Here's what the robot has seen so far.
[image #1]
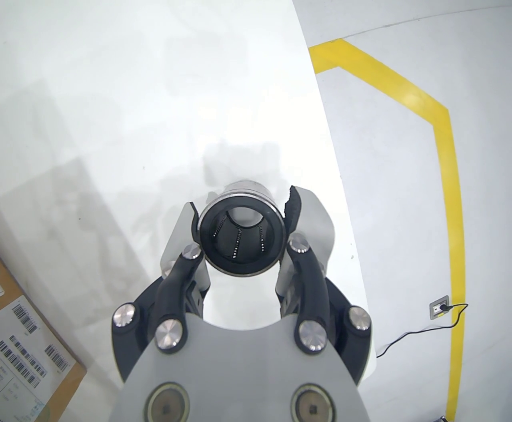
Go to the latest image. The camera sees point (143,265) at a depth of 187 mm.
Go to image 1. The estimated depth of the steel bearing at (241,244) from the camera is 124 mm.
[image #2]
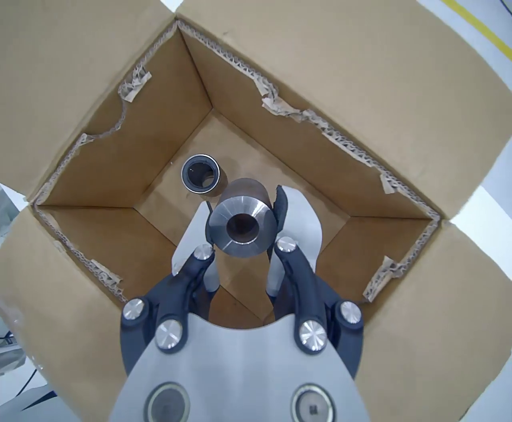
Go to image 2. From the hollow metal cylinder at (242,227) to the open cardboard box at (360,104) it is 134 mm.
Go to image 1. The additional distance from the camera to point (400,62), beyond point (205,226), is 597 mm.
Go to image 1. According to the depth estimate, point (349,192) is 801 mm from the camera.
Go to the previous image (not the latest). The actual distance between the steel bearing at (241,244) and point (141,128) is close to 130 mm.
